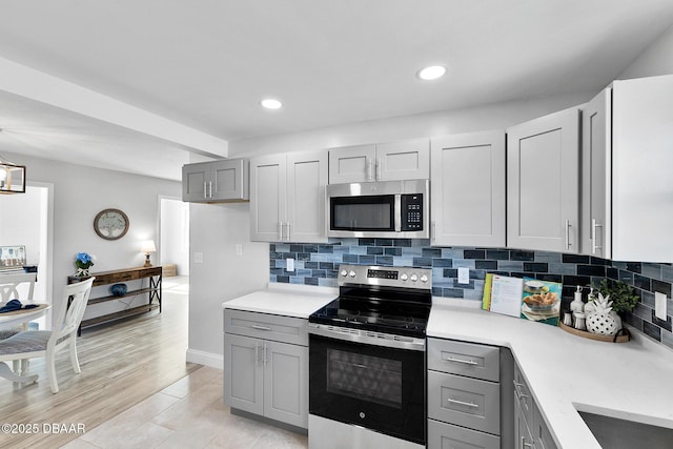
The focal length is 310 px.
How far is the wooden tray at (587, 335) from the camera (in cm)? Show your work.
Endpoints: (561, 329), (630, 336)
Physical size ≈ 36.5 cm
Size in pixels = √((630 − 561)² + (336 − 329)²) = 69 px
Distance = focal length × physical size ÷ size in pixels = 310 × 36.5 ÷ 69 = 164.0 cm
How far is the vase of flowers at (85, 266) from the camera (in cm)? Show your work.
Endpoints: (84, 252), (84, 277)
Physical size ≈ 35.0 cm
Size in pixels = 277 − 252 = 25 px
Distance = focal length × physical size ÷ size in pixels = 310 × 35.0 ÷ 25 = 434.0 cm
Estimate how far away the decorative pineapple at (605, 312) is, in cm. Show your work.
Endpoints: (600, 292), (600, 335)
Physical size ≈ 22.7 cm
Size in pixels = 335 − 292 = 43 px
Distance = focal length × physical size ÷ size in pixels = 310 × 22.7 ÷ 43 = 163.7 cm
